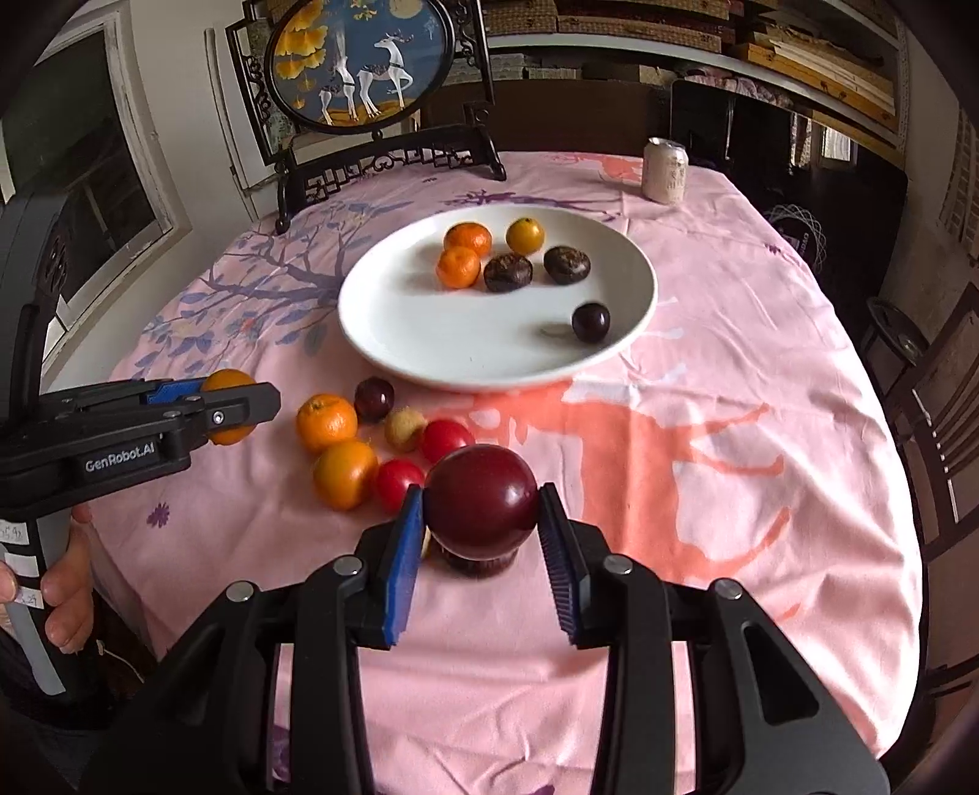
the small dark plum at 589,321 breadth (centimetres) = 3
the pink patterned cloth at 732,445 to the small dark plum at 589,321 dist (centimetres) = 12
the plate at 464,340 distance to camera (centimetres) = 27
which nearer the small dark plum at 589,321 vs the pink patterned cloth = pink patterned cloth
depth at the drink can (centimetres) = 38
